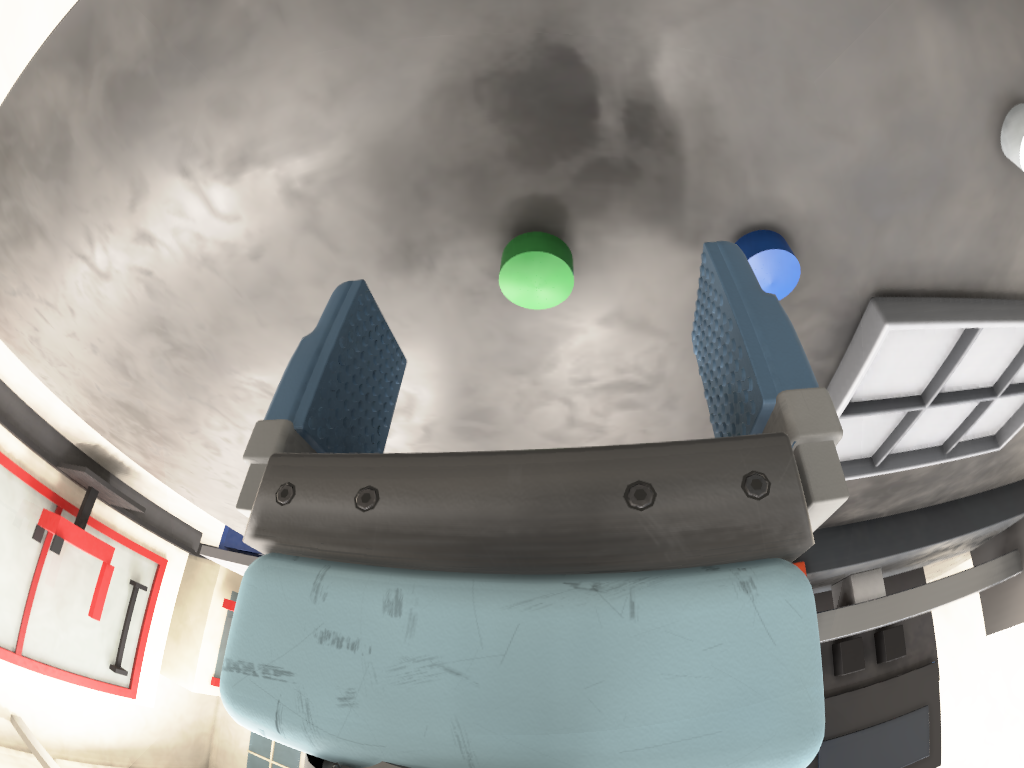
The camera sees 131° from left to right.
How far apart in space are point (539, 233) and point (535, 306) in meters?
0.027

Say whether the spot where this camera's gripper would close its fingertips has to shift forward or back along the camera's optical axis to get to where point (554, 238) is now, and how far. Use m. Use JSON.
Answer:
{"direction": "forward", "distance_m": 0.019}

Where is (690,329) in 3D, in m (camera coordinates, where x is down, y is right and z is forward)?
(-0.023, 0.076, 0.179)

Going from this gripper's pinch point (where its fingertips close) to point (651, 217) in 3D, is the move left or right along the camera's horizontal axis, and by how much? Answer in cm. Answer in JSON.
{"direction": "right", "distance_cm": 4.0}

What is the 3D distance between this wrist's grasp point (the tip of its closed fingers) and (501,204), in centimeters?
4.0

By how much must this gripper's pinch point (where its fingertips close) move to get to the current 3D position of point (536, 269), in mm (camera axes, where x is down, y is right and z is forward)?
(-15, 1, 16)

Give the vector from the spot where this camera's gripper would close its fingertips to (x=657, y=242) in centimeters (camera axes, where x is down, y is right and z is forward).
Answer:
(-2.7, 4.5, 1.8)

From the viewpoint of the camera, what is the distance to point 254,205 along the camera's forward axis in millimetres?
141

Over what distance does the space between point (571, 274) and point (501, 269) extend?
0.078 ft

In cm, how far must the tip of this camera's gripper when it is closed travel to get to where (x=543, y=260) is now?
2.3

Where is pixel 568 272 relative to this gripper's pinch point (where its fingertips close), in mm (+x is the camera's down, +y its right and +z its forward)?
(-15, 12, 18)

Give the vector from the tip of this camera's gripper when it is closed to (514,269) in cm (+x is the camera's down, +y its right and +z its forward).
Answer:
(-1.6, -0.6, 1.8)

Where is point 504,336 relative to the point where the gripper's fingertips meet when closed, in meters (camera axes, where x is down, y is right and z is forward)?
(0.002, -0.010, 0.063)

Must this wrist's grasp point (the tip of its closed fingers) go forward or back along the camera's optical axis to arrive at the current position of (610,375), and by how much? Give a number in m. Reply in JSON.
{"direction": "forward", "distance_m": 0.078}

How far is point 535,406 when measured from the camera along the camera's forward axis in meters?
0.232

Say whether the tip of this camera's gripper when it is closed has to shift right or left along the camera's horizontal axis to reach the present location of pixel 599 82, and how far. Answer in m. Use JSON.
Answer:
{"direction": "right", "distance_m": 0.018}

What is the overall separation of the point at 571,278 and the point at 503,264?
24 millimetres

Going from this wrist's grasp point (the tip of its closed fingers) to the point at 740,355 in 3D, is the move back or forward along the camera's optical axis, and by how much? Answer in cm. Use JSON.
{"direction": "back", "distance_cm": 4.4}

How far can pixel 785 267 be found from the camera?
133 mm

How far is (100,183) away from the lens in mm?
123
